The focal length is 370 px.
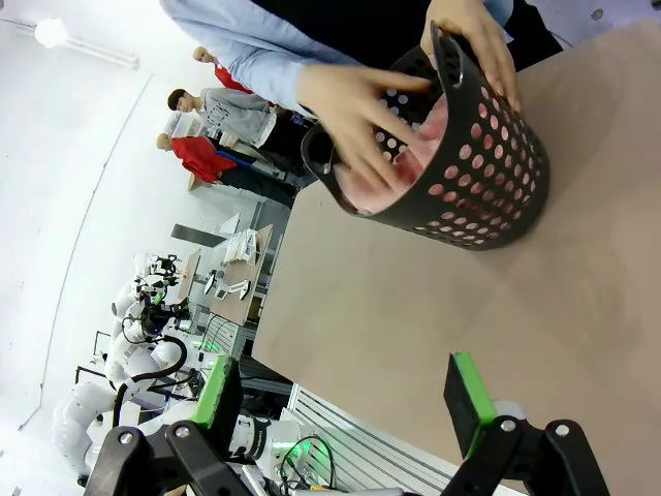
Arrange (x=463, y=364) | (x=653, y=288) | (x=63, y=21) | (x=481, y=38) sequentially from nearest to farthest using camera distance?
(x=463, y=364), (x=653, y=288), (x=481, y=38), (x=63, y=21)

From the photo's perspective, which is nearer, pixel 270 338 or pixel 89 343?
pixel 270 338

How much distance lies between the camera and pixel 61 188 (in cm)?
285.5

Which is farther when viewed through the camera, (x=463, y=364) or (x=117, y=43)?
(x=117, y=43)

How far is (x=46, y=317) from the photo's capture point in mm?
2712

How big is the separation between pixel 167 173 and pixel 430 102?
3.43 m

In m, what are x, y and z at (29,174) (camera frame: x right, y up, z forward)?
(-2.915, 0.782, 2.684)

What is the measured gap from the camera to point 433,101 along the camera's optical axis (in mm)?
486

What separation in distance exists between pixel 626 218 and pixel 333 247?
68.1cm

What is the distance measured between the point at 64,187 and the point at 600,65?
12.660ft

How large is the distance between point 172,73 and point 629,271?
418.0 centimetres

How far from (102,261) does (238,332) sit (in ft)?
6.28

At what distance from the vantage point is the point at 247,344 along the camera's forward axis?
95.87 inches

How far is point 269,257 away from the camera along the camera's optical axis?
2.09 metres

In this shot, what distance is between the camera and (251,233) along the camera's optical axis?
230.4 centimetres

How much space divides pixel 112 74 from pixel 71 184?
1.25 m

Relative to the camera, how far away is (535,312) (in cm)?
38.4

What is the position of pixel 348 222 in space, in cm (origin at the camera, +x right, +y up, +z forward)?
(3.9, 7.7, 88.4)

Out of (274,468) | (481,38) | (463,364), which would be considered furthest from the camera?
(274,468)

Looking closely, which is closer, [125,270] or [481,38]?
[481,38]

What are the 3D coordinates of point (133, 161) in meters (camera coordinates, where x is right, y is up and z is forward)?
(-1.934, 0.912, 3.209)

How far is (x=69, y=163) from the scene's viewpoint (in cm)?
289.6

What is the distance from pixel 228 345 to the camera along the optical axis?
2112mm
